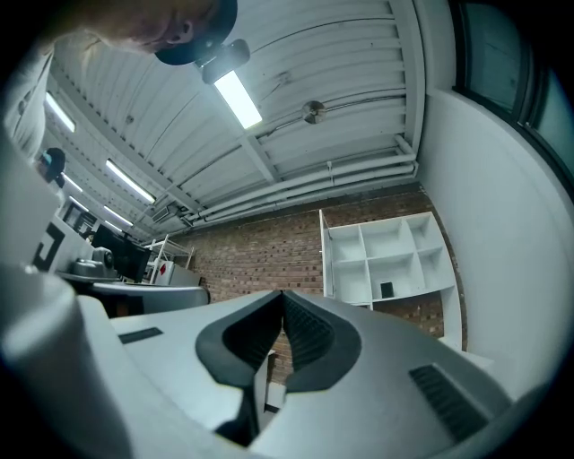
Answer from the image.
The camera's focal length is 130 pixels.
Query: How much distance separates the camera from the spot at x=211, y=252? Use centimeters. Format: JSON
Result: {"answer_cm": 220}
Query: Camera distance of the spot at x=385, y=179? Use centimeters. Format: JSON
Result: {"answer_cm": 136}
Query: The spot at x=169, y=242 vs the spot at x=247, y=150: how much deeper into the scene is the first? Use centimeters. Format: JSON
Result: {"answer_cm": 67}
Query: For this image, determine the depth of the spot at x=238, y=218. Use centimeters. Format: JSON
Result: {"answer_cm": 236}
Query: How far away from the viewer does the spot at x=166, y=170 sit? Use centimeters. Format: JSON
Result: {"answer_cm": 180}
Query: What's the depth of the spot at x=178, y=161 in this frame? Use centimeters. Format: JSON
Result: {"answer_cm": 168}
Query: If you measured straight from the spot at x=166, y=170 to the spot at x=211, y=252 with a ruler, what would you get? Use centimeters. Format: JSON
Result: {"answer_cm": 167}
